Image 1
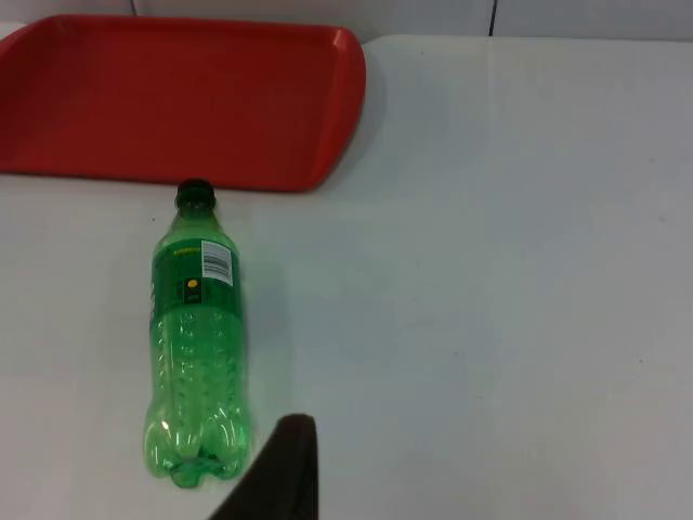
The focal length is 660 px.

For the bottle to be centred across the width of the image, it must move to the right.
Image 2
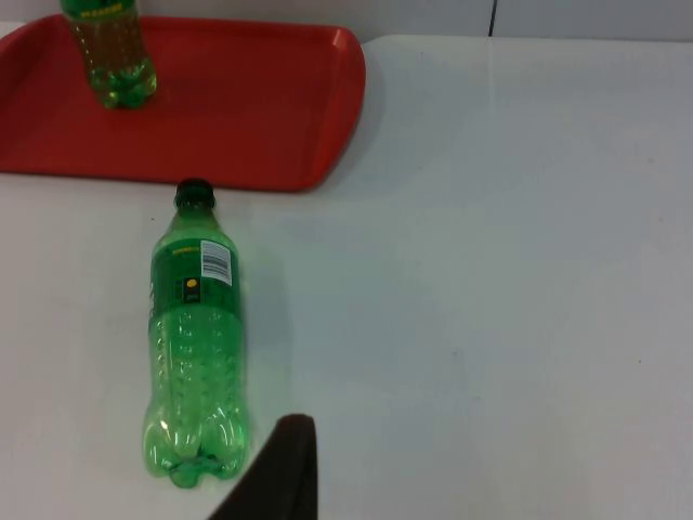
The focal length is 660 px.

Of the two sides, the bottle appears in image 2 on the left.
